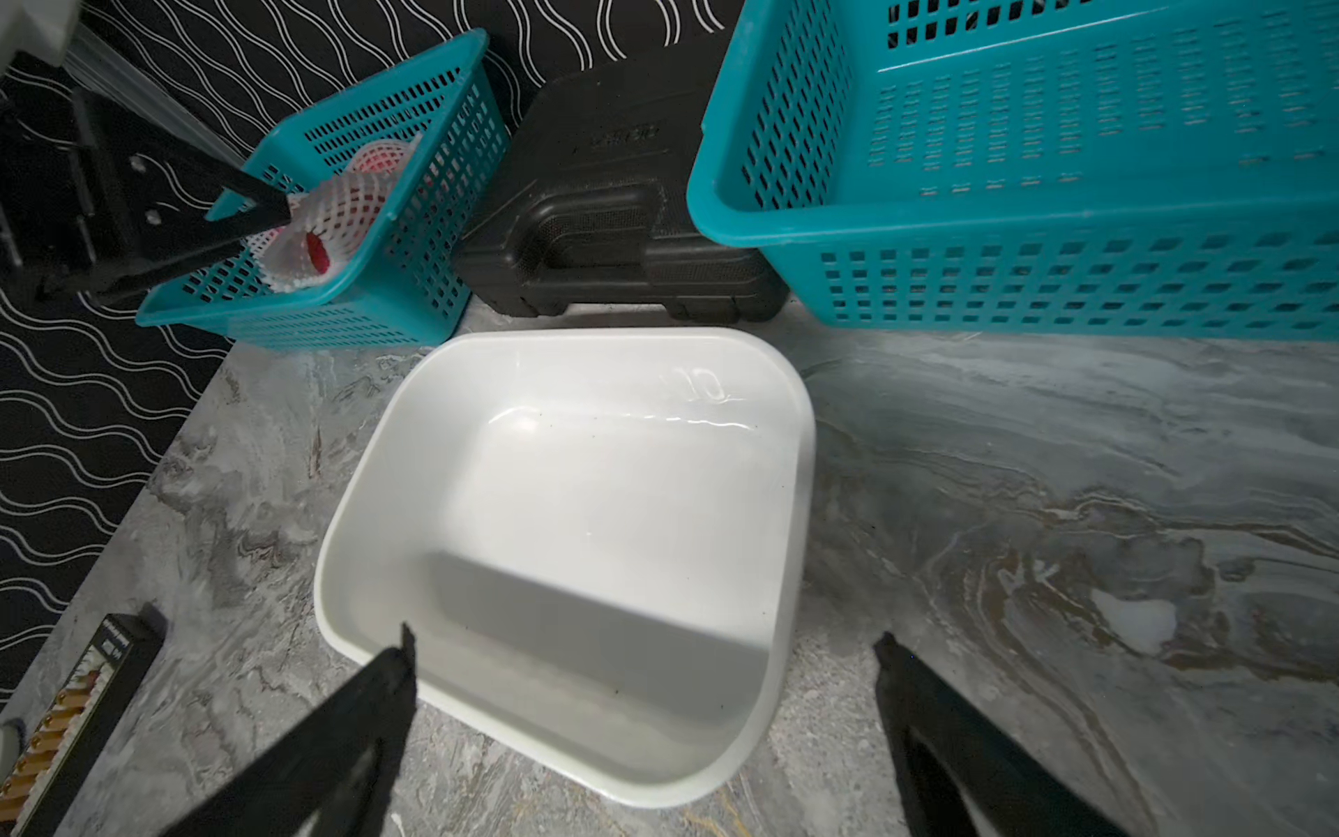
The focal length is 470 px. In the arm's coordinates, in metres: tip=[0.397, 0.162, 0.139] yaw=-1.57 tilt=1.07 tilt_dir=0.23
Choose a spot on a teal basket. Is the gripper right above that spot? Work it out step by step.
Teal basket: at (973, 164)
Going straight down, the gripper lands at: (769, 701)
Offset right in the picture ≈ 0.147 m
Offset up in the picture ≈ 0.239 m
Picture right, in the arm's axes = (cos(yaw), sin(yaw)) = (cos(-1.57), sin(-1.57)) = (0.001, -1.000)
Picture up, in the arm's axes = (-sin(yaw), cos(yaw)) = (1.000, 0.001)
Move = offset right × picture right + offset up × picture up = 0.147 × (0.001, -1.000) + 0.239 × (1.000, 0.001) = (0.239, -0.147) m
New position = tip + move = (0.397, 0.162) + (0.239, -0.147) = (0.636, 0.015) m
Length of the move = √(0.239² + (-0.147)²) = 0.281 m
Lined up (within 0.02 m)? 0.281 ≥ 0.02, so no
